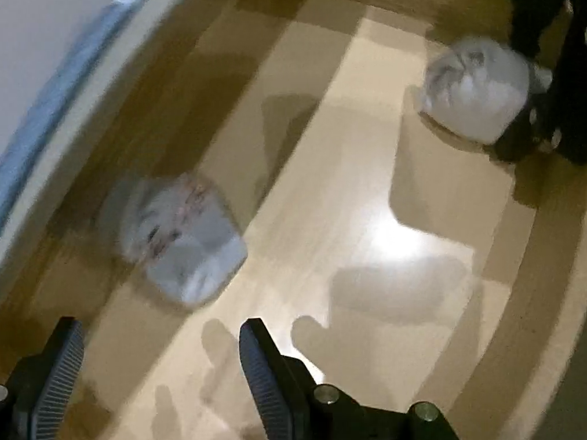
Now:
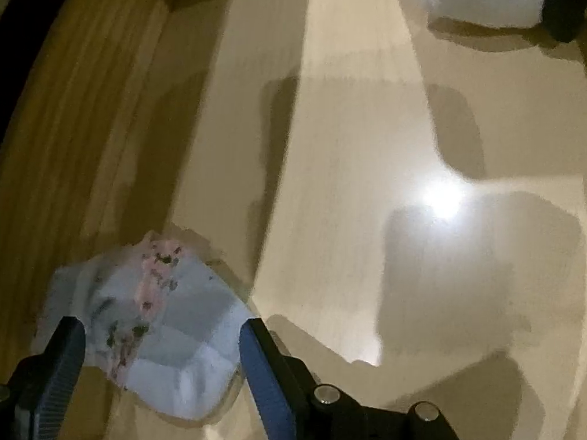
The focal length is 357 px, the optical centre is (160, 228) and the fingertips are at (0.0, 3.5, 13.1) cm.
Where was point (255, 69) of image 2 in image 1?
[290, 82]
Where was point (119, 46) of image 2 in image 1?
[194, 23]
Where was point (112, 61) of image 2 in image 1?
[186, 33]
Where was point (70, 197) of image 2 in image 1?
[125, 122]
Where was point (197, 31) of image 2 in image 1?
[253, 32]
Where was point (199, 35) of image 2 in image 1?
[256, 37]
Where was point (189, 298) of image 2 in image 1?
[208, 224]
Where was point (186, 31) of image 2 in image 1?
[244, 29]
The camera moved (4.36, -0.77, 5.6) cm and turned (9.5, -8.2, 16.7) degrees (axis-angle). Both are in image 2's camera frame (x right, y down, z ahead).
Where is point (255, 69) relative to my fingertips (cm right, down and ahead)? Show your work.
Same point in image 1: (290, 82)
Lens distortion: too large to triangulate
Estimated depth: about 15.1 cm
Right of the camera: about 4.4 cm
Down from the camera: about -7.4 cm
Offset = (right, down, depth) - fingertips = (4.4, -7.4, 15.1) - (0.0, 3.5, 13.1) = (4.4, -10.9, 2.0) cm
Between the fingers? no
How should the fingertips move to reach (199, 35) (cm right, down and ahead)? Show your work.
Same point in image 1: (256, 37)
Lens distortion: large, but it has little effect on this depth
With the camera's turn undone = (256, 37) rotated by (-9.5, 8.2, -16.7) degrees = (253, 76)
Parallax in x = 253 - 199 = 54 px
Pixels from centre = 253 - 160 = 93 px
Depth = (focal length * move right - pixels from centre * move ahead) / parallax = (357 * 4.36 - 93 * 5.6) / 54 = (1556.52 - 520.8) / 54 = 1035.72 / 54 = 19.2 cm
Right of the camera: about 2.4 cm
Down from the camera: about -11.6 cm
Offset = (right, down, depth) - fingertips = (2.4, -11.6, 19.2) - (0.0, 3.5, 13.1) = (2.4, -15.1, 6.1) cm
Between the fingers? no
